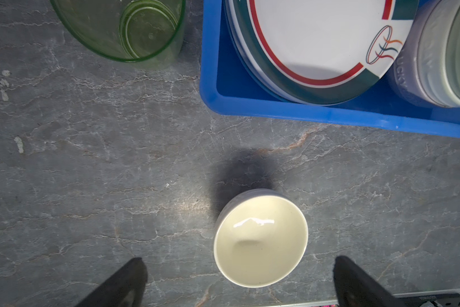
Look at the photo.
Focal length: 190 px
Which way, left or right, should you tell someone standing in front of the camera and facing it to turn so the translucent green cup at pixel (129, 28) is straight ahead? -> right
The translucent green cup gets reached by a sideways scan starting at the image centre if the scan goes which way, left or right? -> left
